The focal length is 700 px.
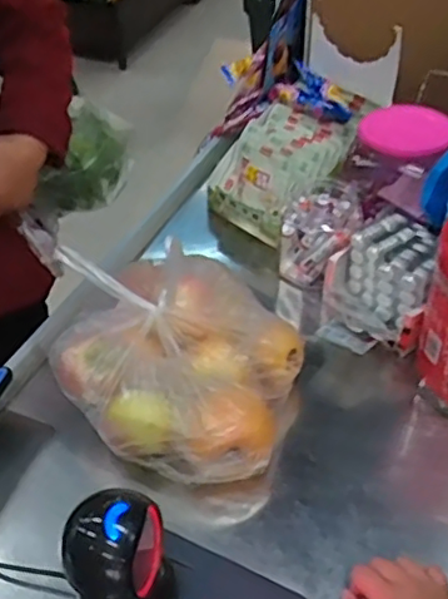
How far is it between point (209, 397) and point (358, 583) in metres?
0.219

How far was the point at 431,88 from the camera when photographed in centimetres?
106.1

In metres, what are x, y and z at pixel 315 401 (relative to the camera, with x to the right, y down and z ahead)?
(0.110, 0.124, 0.855)

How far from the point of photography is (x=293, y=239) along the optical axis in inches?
37.17

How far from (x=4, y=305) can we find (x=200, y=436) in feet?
1.574

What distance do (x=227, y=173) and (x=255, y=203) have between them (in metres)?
0.127

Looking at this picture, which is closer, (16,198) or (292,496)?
(292,496)

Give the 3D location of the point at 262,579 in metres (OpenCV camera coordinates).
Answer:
(0.037, 0.270, 0.668)

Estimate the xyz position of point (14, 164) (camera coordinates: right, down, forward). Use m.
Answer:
(-0.271, -0.174, 0.898)

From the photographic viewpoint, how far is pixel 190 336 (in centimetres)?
74.8

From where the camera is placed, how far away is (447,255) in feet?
2.264

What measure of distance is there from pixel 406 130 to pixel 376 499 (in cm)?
48.3

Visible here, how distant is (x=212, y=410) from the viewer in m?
0.692

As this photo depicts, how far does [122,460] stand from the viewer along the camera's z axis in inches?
29.69

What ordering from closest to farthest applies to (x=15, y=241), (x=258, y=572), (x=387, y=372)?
(x=258, y=572)
(x=387, y=372)
(x=15, y=241)

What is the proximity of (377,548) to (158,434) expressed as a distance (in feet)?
0.791

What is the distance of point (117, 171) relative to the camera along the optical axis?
44.19 inches

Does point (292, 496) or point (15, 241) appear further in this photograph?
point (15, 241)

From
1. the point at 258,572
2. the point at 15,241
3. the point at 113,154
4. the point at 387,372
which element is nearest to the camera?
the point at 258,572

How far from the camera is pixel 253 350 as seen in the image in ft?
2.535

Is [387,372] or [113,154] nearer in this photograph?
[387,372]

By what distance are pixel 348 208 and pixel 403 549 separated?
45.6 centimetres

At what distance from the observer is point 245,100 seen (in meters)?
1.215
